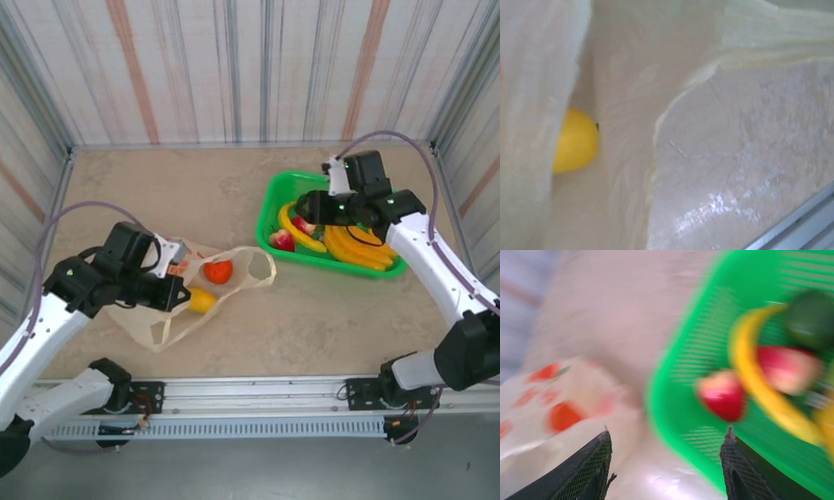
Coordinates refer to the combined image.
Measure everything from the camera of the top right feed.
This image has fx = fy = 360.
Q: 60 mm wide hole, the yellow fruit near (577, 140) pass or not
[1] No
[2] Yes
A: [2] Yes
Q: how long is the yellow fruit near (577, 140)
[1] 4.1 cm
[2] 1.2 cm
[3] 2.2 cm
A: [1] 4.1 cm
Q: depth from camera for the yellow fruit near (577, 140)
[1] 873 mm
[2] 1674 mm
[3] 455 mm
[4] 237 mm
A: [4] 237 mm
